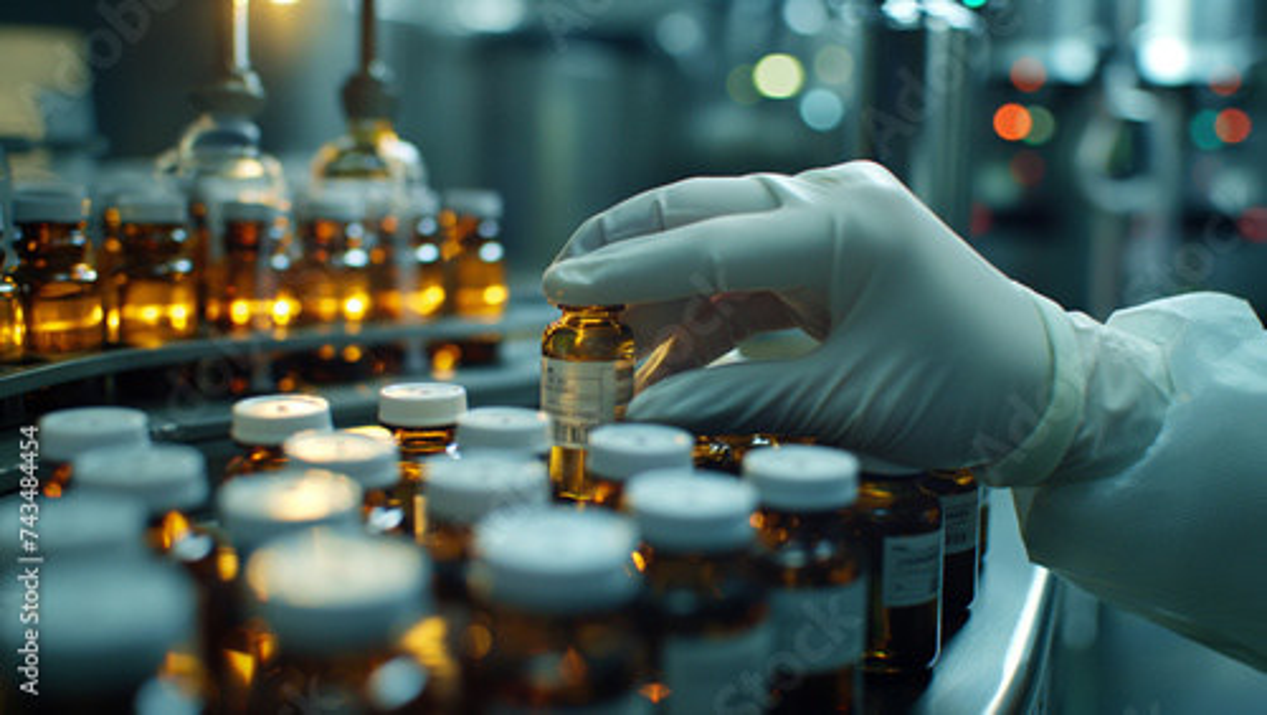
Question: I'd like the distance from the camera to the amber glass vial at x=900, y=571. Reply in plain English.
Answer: The distance from the camera to the amber glass vial at x=900, y=571 is 13.4 in.

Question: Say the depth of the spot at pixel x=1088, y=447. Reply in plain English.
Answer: In this image, the depth of the spot at pixel x=1088, y=447 is roughly 16.2 in.

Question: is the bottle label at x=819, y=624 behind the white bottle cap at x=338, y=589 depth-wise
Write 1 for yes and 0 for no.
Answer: 1

